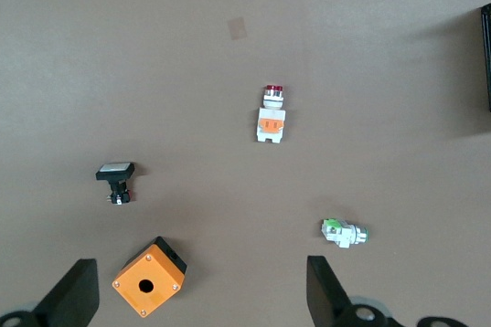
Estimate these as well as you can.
Would lining up on the orange box at [152, 278] mean heading right?
No.
Teleop check — nudging the hand 0.43 m forward, would it still be short of the orange box at [152, 278]?
No.
